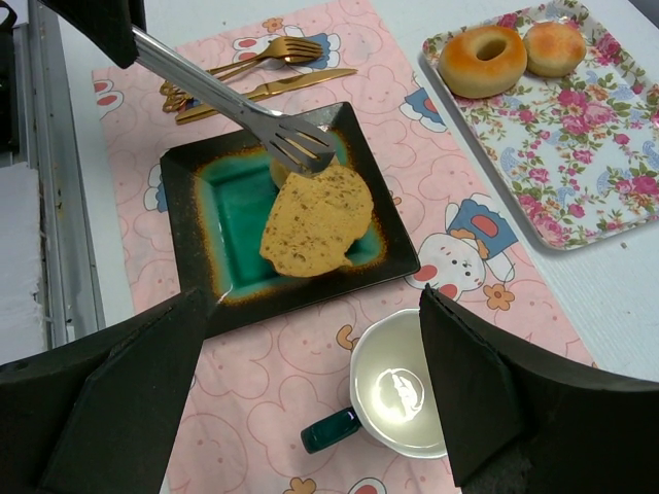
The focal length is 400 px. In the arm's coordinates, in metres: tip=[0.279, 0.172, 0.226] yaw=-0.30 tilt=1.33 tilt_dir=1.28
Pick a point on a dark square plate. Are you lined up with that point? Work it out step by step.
Dark square plate: at (177, 226)
Spot straight below the gripper: (326, 378)
Gap right in the image ≈ -0.141 m
Gap up in the image ≈ 0.135 m
Image right, in the arm's axes = (cos(yaw), sin(yaw)) = (cos(-0.30), sin(-0.30)) = (0.955, -0.296)
Image up, in the arm's axes = (-sin(yaw), cos(yaw)) = (0.296, 0.955)
Move = gap right * image right + gap up * image up = -0.141 * (0.955, -0.296) + 0.135 * (0.296, 0.955) = (-0.095, 0.171) m
New position = tip + move = (0.279, 0.172) + (-0.095, 0.171) = (0.184, 0.343) m
Length of the move = sqrt((-0.095)^2 + 0.171^2) = 0.196 m
Lined up (within 0.02 m)? 0.196 >= 0.02, so no
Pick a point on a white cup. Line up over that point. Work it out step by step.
White cup: at (402, 386)
Spot straight below the gripper: (326, 378)
Gap right in the image ≈ 0.062 m
Gap up in the image ≈ -0.007 m
Image right, in the arm's axes = (cos(yaw), sin(yaw)) = (cos(-0.30), sin(-0.30)) = (0.955, -0.296)
Image up, in the arm's axes = (-sin(yaw), cos(yaw)) = (0.296, 0.955)
Move = gap right * image right + gap up * image up = 0.062 * (0.955, -0.296) + (-0.007) * (0.296, 0.955) = (0.057, -0.025) m
New position = tip + move = (0.279, 0.172) + (0.057, -0.025) = (0.336, 0.147) m
Length of the move = sqrt(0.057^2 + (-0.025)^2) = 0.062 m
Lined up before the move (within 0.02 m)? 0.062 >= 0.02, so no
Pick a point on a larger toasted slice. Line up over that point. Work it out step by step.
Larger toasted slice: at (314, 221)
Spot straight below the gripper: (326, 378)
Gap right in the image ≈ -0.010 m
Gap up in the image ≈ 0.124 m
Image right, in the arm's axes = (cos(yaw), sin(yaw)) = (cos(-0.30), sin(-0.30)) = (0.955, -0.296)
Image up, in the arm's axes = (-sin(yaw), cos(yaw)) = (0.296, 0.955)
Move = gap right * image right + gap up * image up = -0.010 * (0.955, -0.296) + 0.124 * (0.296, 0.955) = (0.027, 0.121) m
New position = tip + move = (0.279, 0.172) + (0.027, 0.121) = (0.306, 0.293) m
Length of the move = sqrt(0.027^2 + 0.121^2) = 0.124 m
Lined up before the move (within 0.02 m)? 0.124 >= 0.02, so no
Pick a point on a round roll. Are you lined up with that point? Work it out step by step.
Round roll: at (554, 46)
Spot straight below the gripper: (326, 378)
Gap right in the image ≈ 0.242 m
Gap up in the image ≈ 0.337 m
Image right, in the arm's axes = (cos(yaw), sin(yaw)) = (cos(-0.30), sin(-0.30)) = (0.955, -0.296)
Image up, in the arm's axes = (-sin(yaw), cos(yaw)) = (0.296, 0.955)
Move = gap right * image right + gap up * image up = 0.242 * (0.955, -0.296) + 0.337 * (0.296, 0.955) = (0.331, 0.250) m
New position = tip + move = (0.279, 0.172) + (0.331, 0.250) = (0.610, 0.422) m
Length of the move = sqrt(0.331^2 + 0.250^2) = 0.415 m
Lined up (within 0.02 m)? 0.415 >= 0.02, so no
